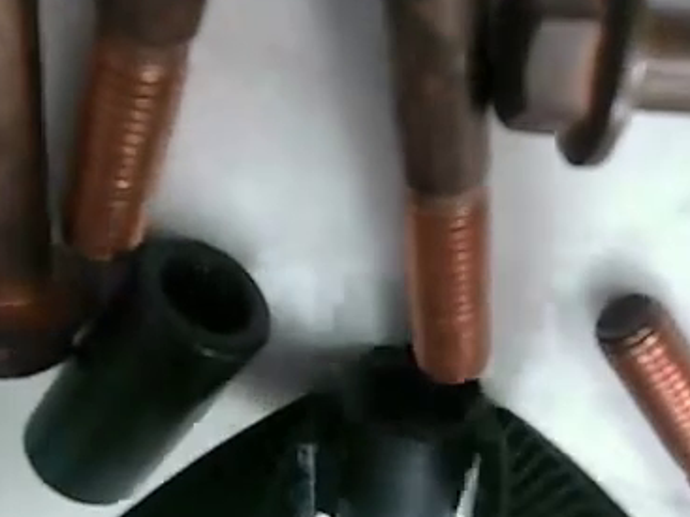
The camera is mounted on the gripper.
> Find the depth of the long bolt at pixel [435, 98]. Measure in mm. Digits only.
91
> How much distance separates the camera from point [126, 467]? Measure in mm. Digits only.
119
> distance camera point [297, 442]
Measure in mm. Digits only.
116
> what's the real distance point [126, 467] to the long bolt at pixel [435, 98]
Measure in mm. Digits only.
67
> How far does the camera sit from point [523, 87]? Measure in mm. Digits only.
84
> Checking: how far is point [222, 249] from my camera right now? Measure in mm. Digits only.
117
